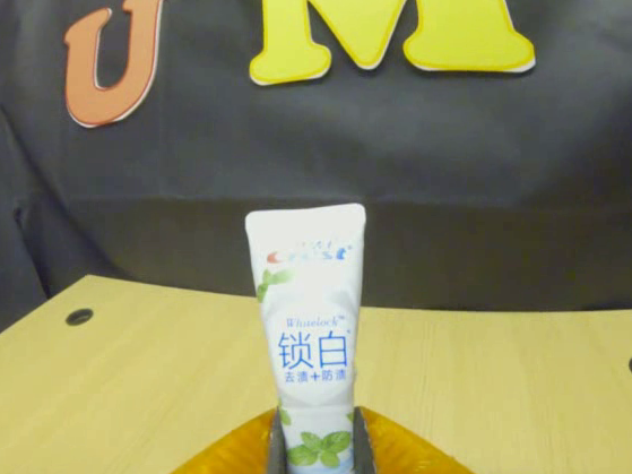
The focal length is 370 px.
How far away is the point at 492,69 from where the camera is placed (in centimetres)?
35.0

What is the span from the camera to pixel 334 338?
0.391 ft

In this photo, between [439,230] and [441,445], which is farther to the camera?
[439,230]

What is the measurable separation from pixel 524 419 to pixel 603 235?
0.934ft

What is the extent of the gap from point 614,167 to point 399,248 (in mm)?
318

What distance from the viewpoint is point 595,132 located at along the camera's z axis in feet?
1.06

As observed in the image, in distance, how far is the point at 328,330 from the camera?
120 mm

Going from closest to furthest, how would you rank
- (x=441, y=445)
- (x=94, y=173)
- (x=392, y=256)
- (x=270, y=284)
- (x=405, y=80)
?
(x=270, y=284) < (x=441, y=445) < (x=405, y=80) < (x=392, y=256) < (x=94, y=173)

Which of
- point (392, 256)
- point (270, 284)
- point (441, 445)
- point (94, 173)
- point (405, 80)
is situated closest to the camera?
point (270, 284)

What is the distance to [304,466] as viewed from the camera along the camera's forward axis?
0.335 feet

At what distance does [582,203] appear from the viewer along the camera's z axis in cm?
36.5

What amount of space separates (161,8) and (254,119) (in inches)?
12.15

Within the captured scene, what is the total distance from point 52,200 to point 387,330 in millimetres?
766

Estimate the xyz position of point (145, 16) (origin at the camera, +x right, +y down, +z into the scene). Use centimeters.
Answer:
(-29.7, -43.6, 46.8)

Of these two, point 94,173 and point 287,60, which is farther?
point 94,173

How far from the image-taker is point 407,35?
37.3 centimetres

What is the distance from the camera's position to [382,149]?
1.437 feet

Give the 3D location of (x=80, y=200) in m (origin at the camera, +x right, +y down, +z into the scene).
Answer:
(-0.498, -0.091, 0.654)

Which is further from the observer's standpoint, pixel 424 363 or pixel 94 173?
pixel 94 173

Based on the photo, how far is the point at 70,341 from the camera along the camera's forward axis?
45.9 centimetres

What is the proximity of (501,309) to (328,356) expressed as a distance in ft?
1.51

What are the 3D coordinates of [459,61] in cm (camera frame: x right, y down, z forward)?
(16.8, -23.8, 36.2)

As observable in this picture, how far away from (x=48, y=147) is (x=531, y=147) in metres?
0.89
